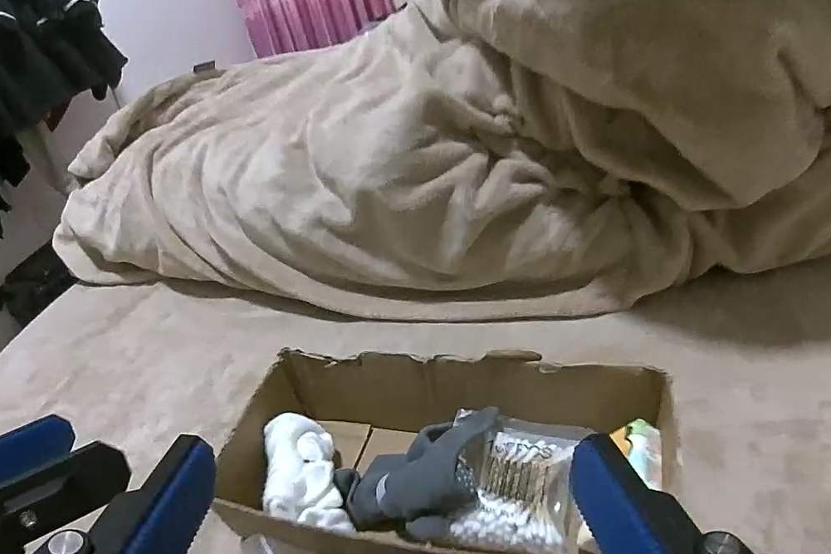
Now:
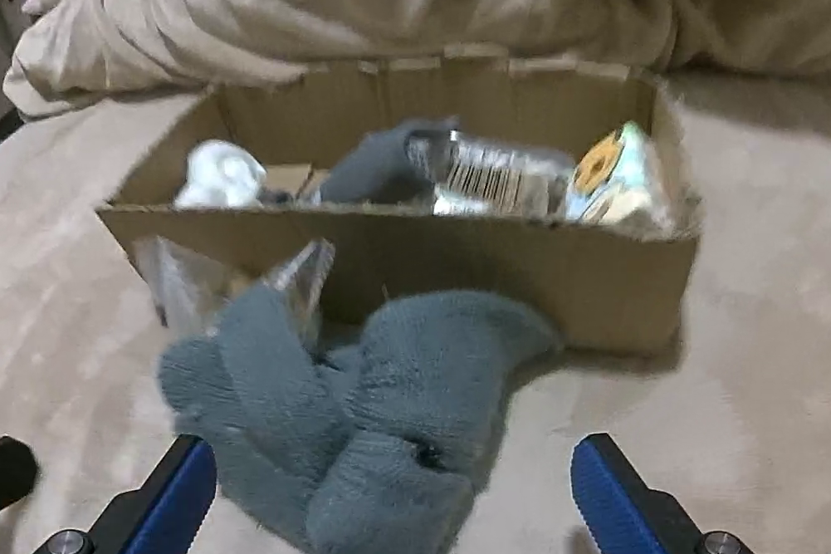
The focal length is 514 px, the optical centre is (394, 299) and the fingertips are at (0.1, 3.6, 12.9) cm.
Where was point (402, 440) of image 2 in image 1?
out of view
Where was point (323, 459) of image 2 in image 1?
out of view
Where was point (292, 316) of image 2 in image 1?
out of view
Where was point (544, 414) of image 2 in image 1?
out of view
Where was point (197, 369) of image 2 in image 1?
out of view
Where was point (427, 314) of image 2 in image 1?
out of view
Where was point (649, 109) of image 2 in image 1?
[658, 396]
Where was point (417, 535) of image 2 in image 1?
out of view
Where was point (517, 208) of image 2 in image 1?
[543, 502]
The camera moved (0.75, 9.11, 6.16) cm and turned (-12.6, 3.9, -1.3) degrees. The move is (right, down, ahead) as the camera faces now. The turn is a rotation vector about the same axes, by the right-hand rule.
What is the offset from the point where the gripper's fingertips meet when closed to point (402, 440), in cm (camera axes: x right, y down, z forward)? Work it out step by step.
Same point in image 1: out of view, so can't triangulate
Estimated depth: about 14.4 cm
Right of the camera: about 0.2 cm
Down from the camera: about 4.1 cm
Offset = (right, down, depth) - fingertips = (0.2, 4.1, 14.4) - (0.1, 3.6, 12.9) = (0.1, 0.5, 1.5) cm
Between the fingers? maybe
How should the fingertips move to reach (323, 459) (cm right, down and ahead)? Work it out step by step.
Same point in image 1: out of view, so can't triangulate
Estimated depth: about 15.1 cm
Right of the camera: about -2.2 cm
Down from the camera: about 4.9 cm
Offset = (right, down, depth) - fingertips = (-2.2, 4.9, 15.1) - (0.1, 3.6, 12.9) = (-2.3, 1.3, 2.2) cm
Between the fingers? no
